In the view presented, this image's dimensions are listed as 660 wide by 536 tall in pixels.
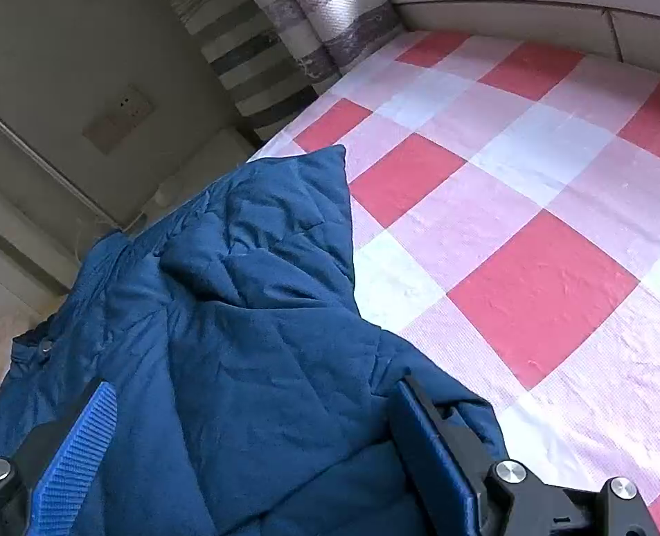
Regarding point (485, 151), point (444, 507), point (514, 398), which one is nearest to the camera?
point (444, 507)

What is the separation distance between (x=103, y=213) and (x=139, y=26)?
0.51 meters

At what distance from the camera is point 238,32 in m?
0.66

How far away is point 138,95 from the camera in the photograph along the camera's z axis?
0.94m

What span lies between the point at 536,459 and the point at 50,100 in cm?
115.1

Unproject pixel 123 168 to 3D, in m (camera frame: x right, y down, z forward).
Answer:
(-0.532, -0.267, 1.005)

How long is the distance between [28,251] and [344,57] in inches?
40.30

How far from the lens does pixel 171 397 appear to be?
0.549 feet

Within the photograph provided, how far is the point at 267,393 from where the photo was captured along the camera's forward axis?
0.14m

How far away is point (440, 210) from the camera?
0.20m

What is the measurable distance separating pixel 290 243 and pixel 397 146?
10.9 cm

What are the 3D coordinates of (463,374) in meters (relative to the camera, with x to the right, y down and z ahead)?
(0.049, 0.037, 0.144)

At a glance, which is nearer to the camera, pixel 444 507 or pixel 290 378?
pixel 444 507

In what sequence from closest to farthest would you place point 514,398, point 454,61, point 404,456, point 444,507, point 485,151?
1. point 444,507
2. point 404,456
3. point 514,398
4. point 485,151
5. point 454,61

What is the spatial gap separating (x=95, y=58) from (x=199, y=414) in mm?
1042

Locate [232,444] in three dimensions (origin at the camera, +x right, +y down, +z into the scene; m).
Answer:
(-0.032, 0.062, 0.137)

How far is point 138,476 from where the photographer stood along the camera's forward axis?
0.14 metres

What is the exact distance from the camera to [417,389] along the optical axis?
110mm

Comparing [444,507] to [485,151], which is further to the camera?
[485,151]

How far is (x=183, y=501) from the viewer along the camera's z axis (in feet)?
0.42

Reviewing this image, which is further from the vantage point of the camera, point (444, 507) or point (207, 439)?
point (207, 439)

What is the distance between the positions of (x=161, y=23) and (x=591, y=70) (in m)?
1.01

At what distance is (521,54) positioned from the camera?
24.2 centimetres
